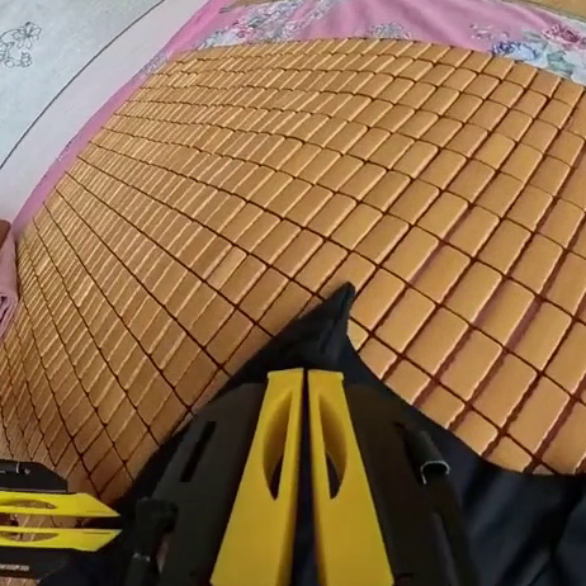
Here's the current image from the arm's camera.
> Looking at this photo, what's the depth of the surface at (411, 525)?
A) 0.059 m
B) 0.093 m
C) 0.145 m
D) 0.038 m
A
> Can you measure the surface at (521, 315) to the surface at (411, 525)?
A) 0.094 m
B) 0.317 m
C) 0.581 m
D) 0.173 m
D
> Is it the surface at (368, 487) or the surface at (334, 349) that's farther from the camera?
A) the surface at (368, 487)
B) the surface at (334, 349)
B
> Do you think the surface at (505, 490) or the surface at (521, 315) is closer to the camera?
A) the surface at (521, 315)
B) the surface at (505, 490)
B
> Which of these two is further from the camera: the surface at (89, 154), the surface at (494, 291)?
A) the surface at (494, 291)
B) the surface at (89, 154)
B
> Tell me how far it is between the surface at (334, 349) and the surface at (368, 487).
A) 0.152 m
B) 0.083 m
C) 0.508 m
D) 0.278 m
A
